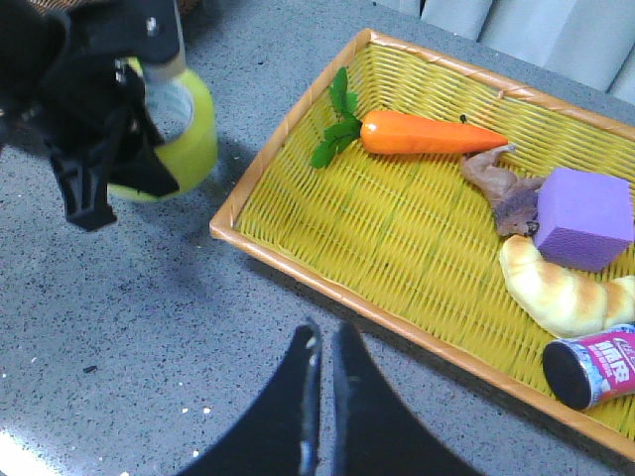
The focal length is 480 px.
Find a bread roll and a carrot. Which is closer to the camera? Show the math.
Bread roll: pixel (570, 304), depth: about 36.6 cm
Carrot: pixel (389, 131), depth: about 45.0 cm
Comparison: 36.6 < 45.0
Answer: bread roll
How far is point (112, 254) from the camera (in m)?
0.407
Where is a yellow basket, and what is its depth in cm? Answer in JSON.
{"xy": [391, 235], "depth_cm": 43.2}
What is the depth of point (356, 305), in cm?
32.2
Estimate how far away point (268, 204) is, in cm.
39.8
